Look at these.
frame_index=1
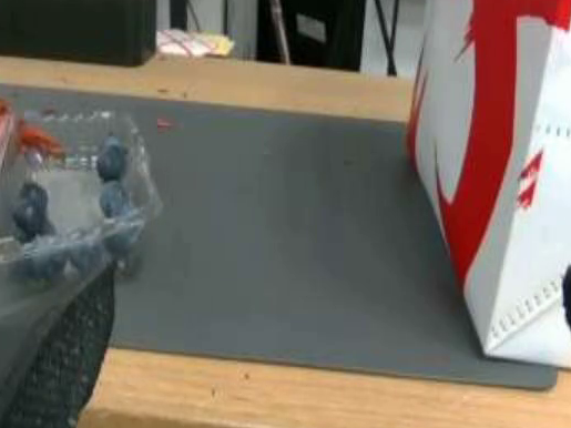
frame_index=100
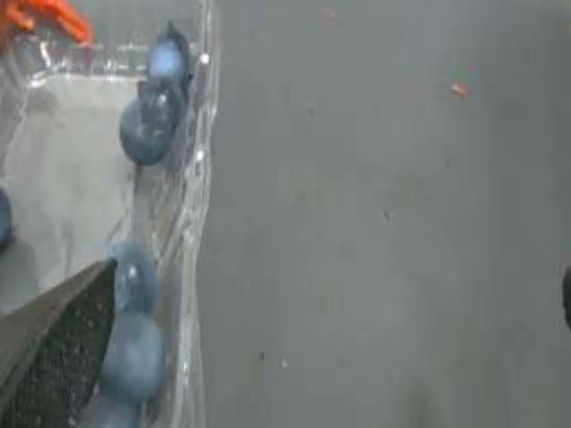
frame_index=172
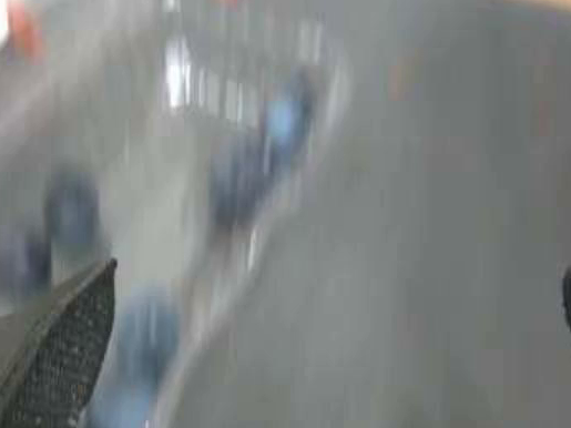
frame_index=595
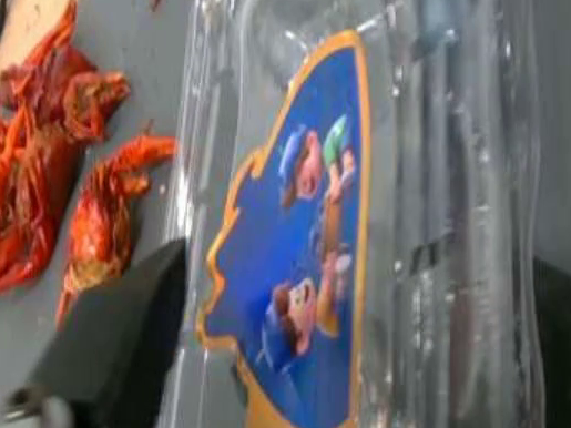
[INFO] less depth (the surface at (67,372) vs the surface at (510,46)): surface at (67,372)
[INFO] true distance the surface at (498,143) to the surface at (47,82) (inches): 12
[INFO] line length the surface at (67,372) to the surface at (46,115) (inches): 11
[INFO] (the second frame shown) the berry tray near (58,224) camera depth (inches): 8
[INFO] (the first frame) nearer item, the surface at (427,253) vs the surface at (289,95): surface at (427,253)
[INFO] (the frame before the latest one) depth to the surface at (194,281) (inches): 8
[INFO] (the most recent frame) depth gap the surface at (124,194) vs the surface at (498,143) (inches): 5
